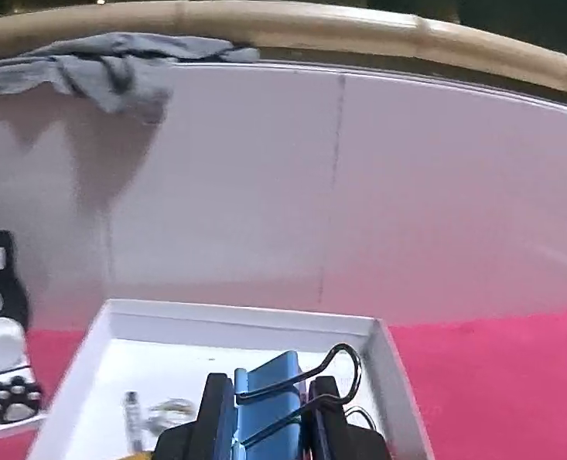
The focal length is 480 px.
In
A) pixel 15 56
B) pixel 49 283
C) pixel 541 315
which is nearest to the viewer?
pixel 15 56

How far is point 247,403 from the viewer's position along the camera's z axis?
0.114 metres

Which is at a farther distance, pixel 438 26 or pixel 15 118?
pixel 438 26

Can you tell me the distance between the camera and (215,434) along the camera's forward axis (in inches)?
3.49

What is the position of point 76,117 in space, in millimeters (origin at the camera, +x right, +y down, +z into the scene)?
(-164, -94, 351)

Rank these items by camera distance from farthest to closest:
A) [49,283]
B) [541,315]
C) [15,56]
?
[541,315], [49,283], [15,56]

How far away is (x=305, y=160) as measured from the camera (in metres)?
0.404

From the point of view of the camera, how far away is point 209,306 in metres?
0.414

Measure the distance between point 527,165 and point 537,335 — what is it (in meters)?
0.192

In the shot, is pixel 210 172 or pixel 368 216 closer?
pixel 210 172

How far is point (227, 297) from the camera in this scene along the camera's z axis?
0.438 metres

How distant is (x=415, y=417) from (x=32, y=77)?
1.264ft

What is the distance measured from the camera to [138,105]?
1.104ft

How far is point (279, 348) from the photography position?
42.5cm

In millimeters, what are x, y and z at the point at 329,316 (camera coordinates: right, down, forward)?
(41, 77, 420)

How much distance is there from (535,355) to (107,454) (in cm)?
42.3

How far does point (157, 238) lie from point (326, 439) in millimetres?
336

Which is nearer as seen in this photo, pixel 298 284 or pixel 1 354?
pixel 1 354

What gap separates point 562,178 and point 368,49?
10.04 inches

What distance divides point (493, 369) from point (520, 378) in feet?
0.101

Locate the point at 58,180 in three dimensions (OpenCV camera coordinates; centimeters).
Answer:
(-18.6, -4.5, 36.7)

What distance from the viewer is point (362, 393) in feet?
1.259

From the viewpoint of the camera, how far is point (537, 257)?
1.615ft
